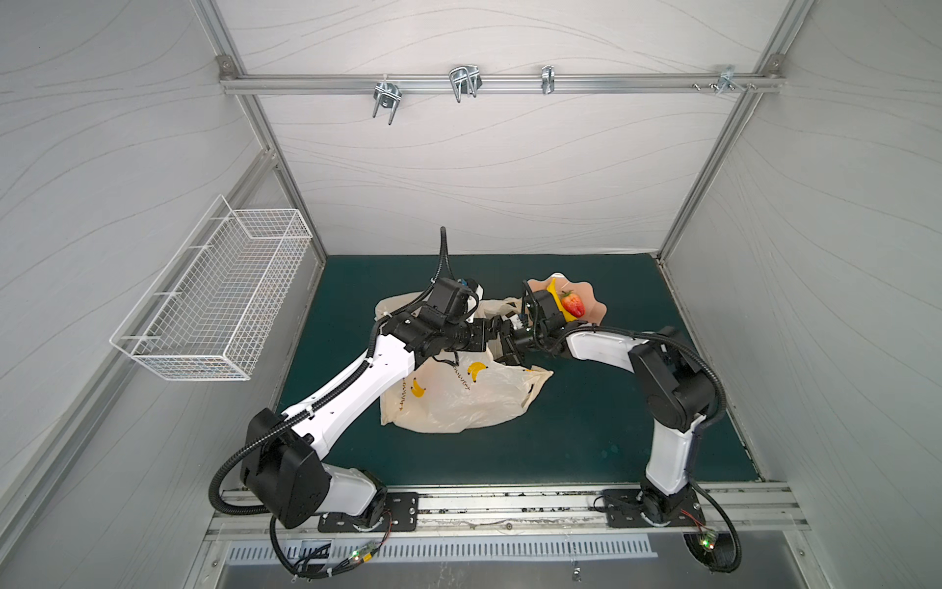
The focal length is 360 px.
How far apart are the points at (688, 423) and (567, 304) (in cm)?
57.3
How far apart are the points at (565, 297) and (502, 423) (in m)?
0.42
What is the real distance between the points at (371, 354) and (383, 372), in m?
0.03
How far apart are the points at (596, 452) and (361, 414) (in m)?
0.59
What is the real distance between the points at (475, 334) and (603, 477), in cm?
47.4
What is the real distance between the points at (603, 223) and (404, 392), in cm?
81.3
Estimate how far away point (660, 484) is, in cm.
64.5
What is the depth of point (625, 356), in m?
0.55
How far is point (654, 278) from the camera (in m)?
1.21
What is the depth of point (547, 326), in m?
0.78
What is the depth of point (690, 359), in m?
0.54
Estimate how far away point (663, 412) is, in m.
0.53
